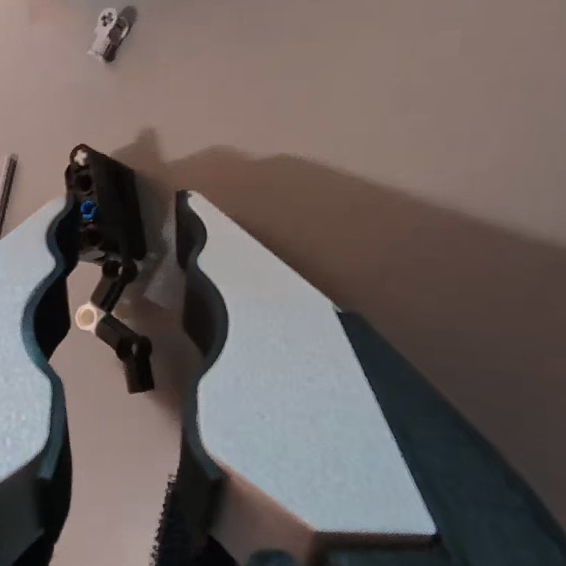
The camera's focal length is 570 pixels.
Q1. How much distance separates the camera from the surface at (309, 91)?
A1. 0.159 meters, roughly.

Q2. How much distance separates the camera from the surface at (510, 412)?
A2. 0.140 meters, roughly.

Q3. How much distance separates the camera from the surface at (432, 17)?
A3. 0.152 meters, roughly.

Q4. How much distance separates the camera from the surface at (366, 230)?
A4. 0.151 meters, roughly.

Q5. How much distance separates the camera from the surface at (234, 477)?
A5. 0.070 meters, roughly.

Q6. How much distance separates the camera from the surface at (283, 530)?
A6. 0.067 meters, roughly.

